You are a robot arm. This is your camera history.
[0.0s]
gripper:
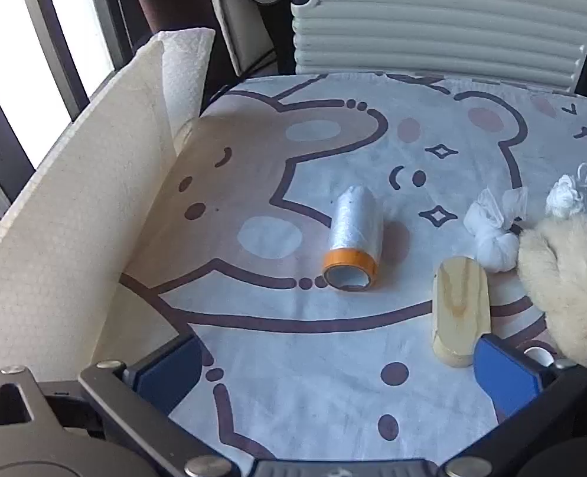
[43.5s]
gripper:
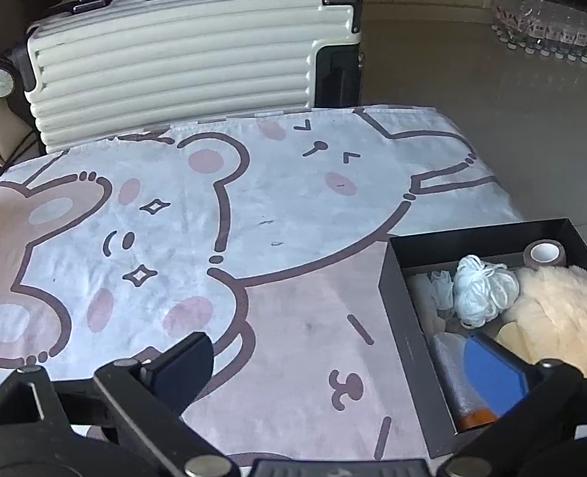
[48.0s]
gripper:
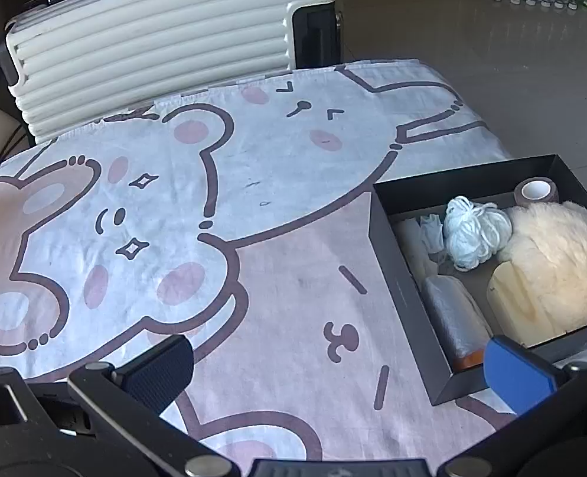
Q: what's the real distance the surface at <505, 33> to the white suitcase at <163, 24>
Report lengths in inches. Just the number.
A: 38.2
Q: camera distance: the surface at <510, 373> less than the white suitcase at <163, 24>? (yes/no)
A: yes
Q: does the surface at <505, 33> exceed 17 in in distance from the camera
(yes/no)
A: yes
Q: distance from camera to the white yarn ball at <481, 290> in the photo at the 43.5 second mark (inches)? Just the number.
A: 13.8
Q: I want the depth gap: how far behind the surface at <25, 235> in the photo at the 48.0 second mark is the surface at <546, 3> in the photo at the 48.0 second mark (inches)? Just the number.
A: 26.8
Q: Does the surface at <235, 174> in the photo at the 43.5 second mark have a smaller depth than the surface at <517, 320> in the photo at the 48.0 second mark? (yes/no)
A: no
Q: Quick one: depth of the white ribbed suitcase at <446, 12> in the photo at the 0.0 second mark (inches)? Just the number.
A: 19.4
